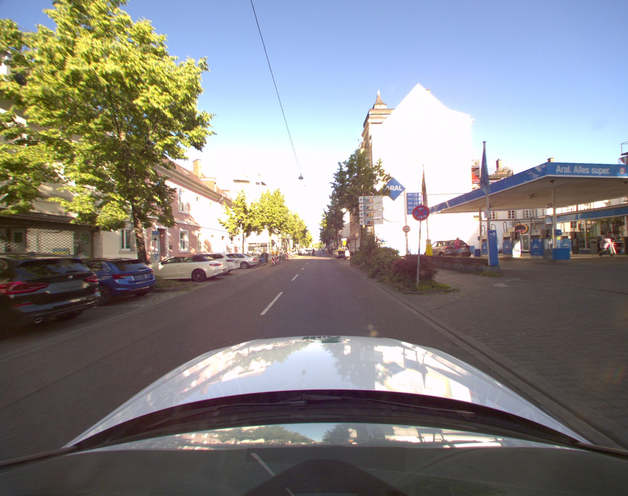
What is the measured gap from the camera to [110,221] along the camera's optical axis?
25.7ft

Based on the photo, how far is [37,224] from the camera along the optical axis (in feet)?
33.3

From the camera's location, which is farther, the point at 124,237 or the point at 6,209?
the point at 124,237

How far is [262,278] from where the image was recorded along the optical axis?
1306cm

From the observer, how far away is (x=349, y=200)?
18.9 m

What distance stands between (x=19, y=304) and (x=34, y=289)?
329 millimetres

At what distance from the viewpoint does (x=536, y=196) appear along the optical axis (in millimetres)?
14000

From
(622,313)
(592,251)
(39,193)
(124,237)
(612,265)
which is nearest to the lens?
(622,313)

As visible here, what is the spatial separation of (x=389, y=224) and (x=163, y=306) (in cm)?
2755

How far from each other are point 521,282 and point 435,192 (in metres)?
25.3

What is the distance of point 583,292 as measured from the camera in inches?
246

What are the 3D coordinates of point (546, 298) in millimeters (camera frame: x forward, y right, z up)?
(5921, 5749, -1295)

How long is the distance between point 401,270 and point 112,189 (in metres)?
10.6

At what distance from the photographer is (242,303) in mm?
7055

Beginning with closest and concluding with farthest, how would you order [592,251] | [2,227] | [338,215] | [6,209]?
[6,209] → [2,227] → [592,251] → [338,215]

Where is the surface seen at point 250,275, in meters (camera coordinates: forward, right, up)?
(14.90, -4.32, -1.83)

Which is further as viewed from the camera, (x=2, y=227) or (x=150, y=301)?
(x=2, y=227)

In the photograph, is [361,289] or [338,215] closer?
[361,289]

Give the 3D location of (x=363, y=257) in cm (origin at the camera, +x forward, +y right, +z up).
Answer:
(1712, 327, -79)

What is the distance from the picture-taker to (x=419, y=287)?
25.1ft

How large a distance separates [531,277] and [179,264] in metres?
15.7

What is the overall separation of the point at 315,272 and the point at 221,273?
222 inches

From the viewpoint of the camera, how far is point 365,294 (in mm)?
7740
